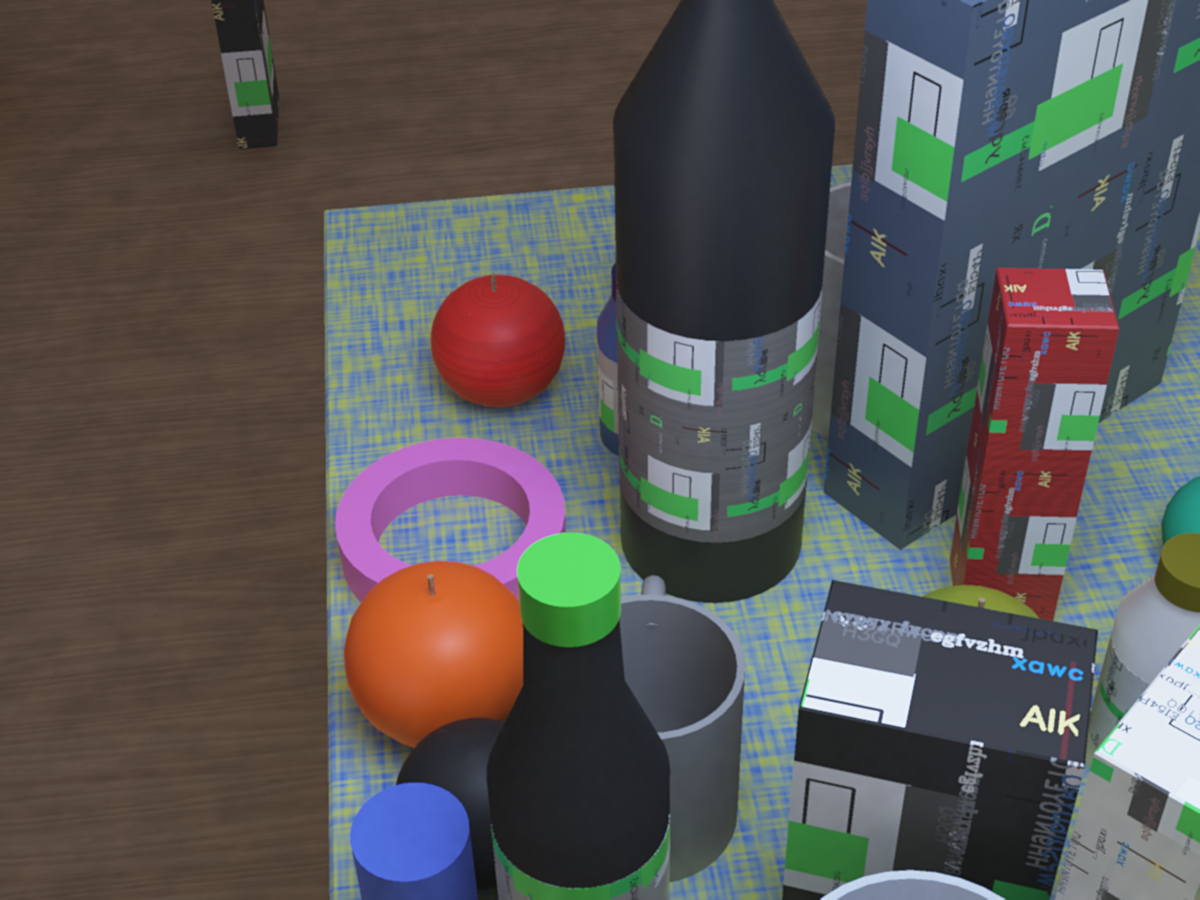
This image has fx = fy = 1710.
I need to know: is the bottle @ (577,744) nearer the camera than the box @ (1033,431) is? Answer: Yes
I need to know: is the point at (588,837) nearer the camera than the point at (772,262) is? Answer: Yes
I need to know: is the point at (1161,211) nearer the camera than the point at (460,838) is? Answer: No
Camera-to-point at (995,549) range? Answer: 0.757 meters
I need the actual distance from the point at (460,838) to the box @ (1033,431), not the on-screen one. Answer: 0.292 meters
